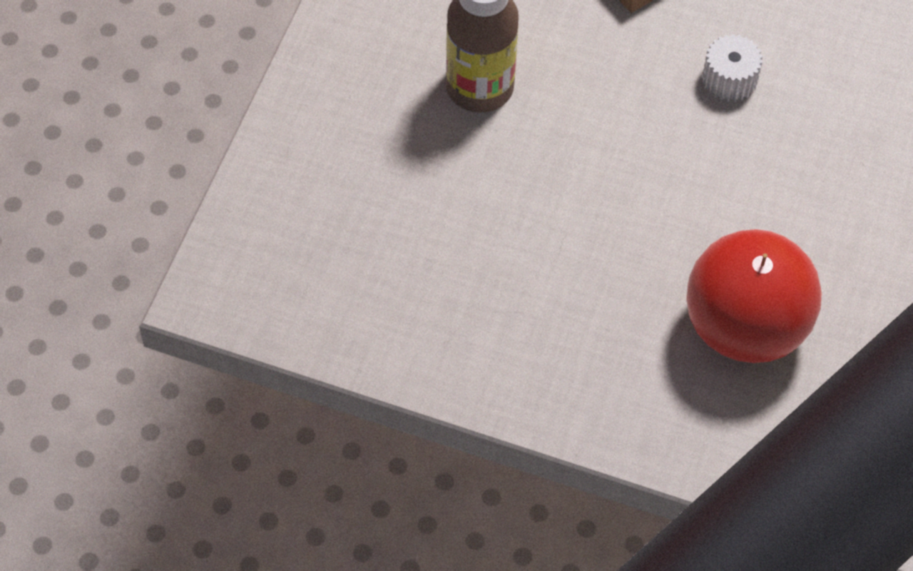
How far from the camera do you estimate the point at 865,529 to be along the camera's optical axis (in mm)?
596

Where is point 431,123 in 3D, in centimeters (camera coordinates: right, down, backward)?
(-1.6, -10.2, -130.4)

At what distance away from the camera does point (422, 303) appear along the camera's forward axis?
48.77 inches

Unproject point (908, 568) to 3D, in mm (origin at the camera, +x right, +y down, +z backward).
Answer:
(254, 159, -1158)

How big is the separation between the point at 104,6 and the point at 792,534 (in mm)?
1801

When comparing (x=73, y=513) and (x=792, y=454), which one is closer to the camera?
(x=792, y=454)

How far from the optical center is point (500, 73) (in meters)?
1.277

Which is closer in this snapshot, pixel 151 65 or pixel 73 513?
pixel 73 513

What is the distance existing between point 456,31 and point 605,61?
0.127m

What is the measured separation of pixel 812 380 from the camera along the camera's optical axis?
1217 millimetres

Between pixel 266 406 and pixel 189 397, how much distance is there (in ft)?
0.254

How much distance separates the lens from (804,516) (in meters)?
0.595

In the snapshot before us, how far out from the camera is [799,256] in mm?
1183

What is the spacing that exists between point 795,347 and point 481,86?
25.8 centimetres

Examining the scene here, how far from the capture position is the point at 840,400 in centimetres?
61.0

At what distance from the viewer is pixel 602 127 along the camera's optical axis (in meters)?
1.305
